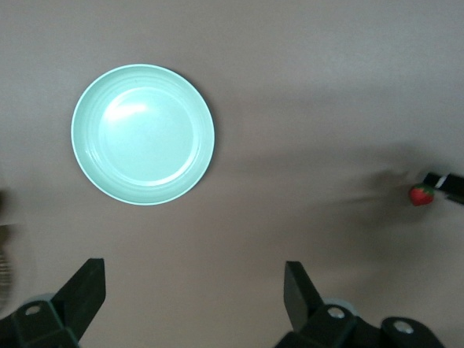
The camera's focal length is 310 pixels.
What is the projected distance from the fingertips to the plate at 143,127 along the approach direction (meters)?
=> The along-axis distance from the fingertips to the plate at 143,127 works out to 0.288 m.
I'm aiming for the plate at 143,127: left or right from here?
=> Measured against the claw, the plate at 143,127 lies left.
